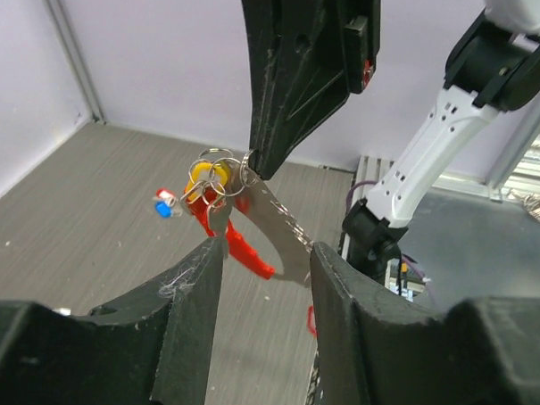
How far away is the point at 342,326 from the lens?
0.083 m

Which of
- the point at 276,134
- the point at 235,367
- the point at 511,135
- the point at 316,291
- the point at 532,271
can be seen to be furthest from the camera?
the point at 511,135

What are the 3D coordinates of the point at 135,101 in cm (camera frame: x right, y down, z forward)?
(-34.7, -26.1, 89.9)

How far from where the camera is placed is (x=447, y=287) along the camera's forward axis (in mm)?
595

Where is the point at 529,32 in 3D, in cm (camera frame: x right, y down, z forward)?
(26.6, -17.4, 35.6)

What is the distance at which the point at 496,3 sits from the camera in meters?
0.339

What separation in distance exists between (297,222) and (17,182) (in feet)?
2.032

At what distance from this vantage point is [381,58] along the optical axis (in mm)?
669

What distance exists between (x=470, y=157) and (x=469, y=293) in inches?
12.49

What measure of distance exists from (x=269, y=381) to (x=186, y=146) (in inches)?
22.57

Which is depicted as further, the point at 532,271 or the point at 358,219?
the point at 532,271

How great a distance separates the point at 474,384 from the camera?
3.6 centimetres

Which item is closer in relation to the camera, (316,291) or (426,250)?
(316,291)

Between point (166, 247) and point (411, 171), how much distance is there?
44.0 cm

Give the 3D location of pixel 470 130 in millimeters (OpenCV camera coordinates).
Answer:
(243, -87, 420)

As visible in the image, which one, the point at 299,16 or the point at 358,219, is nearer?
the point at 299,16

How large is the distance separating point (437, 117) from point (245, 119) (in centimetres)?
49.6

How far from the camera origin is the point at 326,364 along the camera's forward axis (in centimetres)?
10.5

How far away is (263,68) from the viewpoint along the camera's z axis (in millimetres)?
187

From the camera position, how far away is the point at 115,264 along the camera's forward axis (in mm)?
620

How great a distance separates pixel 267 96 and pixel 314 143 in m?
0.675

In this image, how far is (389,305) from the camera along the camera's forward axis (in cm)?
7.8

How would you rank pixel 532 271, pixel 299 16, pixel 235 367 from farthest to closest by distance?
pixel 532 271 > pixel 235 367 > pixel 299 16
